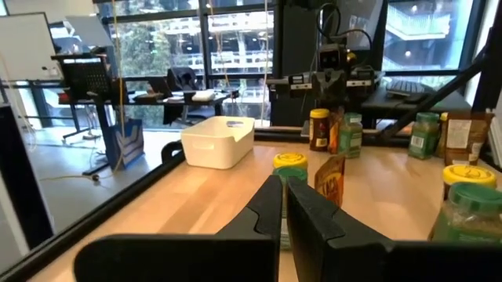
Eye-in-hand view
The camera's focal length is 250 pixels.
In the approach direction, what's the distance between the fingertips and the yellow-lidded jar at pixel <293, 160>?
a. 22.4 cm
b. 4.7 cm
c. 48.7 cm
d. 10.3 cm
a. 22.4 cm
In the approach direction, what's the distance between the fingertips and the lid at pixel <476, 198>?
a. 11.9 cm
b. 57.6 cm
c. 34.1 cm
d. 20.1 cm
a. 11.9 cm
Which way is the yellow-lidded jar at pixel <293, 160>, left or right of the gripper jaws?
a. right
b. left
a. right
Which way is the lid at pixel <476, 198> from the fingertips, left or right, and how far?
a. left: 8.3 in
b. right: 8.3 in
b. right: 8.3 in
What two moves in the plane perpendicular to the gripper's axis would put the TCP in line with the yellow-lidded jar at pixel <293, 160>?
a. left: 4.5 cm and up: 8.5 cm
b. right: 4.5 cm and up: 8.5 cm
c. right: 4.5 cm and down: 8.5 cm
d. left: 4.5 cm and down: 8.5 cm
c. right: 4.5 cm and down: 8.5 cm
